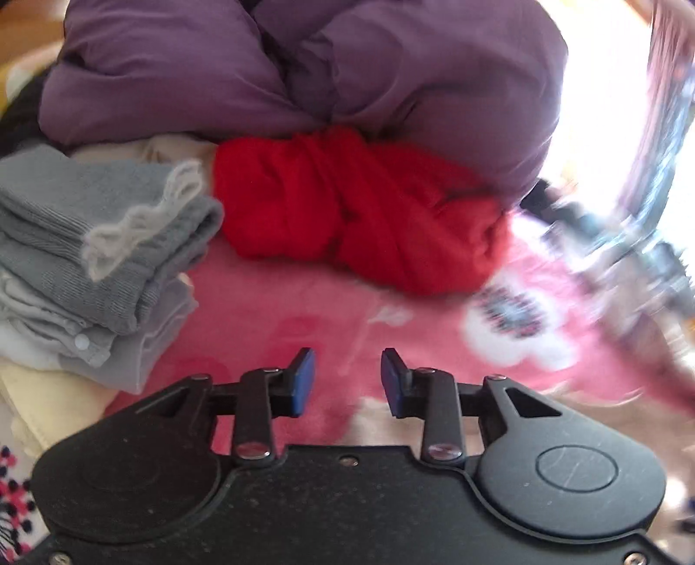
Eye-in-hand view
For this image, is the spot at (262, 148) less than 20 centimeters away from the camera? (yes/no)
no

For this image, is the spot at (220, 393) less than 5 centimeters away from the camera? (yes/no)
no

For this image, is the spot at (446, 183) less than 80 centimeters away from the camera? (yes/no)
yes

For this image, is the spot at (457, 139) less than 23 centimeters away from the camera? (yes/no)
no

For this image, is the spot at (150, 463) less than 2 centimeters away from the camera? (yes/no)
no

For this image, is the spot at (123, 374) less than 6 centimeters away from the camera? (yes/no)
no

